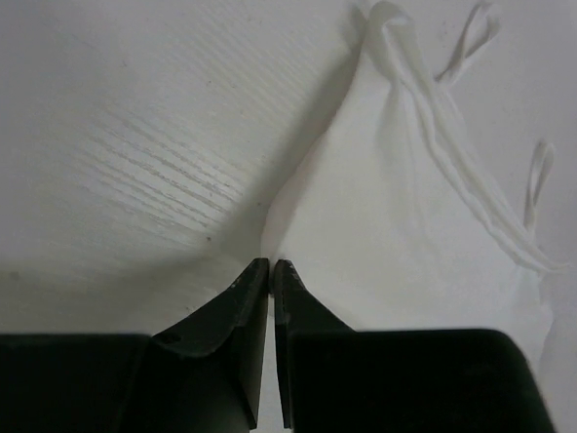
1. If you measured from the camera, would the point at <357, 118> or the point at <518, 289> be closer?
The point at <357, 118>
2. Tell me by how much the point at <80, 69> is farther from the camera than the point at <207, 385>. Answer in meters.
0.076 meters
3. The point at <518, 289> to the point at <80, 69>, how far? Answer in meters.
0.382 meters
